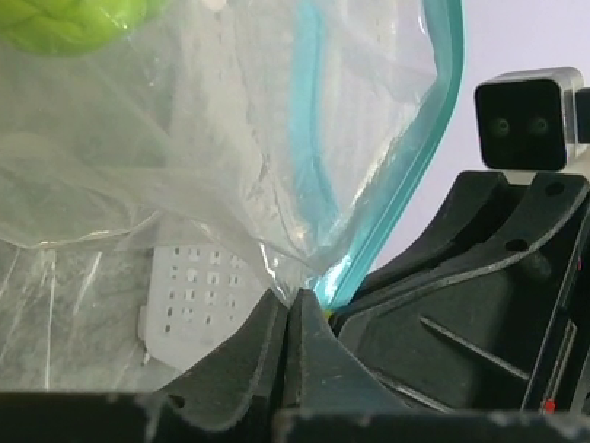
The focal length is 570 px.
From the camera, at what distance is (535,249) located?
19.1 centimetres

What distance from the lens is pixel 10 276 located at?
0.734ft

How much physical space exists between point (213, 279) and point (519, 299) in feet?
0.556

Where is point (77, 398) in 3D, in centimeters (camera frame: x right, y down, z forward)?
(-1.3, 1.1, 3.4)

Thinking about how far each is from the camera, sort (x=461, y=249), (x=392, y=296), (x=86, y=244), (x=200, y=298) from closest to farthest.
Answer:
(x=392, y=296), (x=461, y=249), (x=86, y=244), (x=200, y=298)

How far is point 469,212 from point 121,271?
0.182 m

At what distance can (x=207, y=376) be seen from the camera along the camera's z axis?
8.6 centimetres

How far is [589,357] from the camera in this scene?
0.195m

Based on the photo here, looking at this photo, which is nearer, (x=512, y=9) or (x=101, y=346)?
(x=101, y=346)

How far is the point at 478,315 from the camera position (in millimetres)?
186

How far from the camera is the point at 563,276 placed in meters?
0.195

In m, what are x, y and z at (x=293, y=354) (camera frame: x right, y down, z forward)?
(0.000, 0.023, 0.097)

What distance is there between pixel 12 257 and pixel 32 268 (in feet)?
0.043

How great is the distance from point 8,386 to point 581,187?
232mm

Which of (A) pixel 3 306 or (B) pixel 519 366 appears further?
(A) pixel 3 306

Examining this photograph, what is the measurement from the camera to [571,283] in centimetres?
19.7

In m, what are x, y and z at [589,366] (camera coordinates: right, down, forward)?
(0.104, 0.051, 0.196)

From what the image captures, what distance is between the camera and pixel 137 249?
1.032 feet

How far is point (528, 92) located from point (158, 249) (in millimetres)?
210

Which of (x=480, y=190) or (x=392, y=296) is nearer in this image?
(x=392, y=296)

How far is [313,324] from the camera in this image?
0.114 metres

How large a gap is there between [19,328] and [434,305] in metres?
0.164

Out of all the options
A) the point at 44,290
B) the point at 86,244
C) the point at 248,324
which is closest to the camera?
the point at 248,324
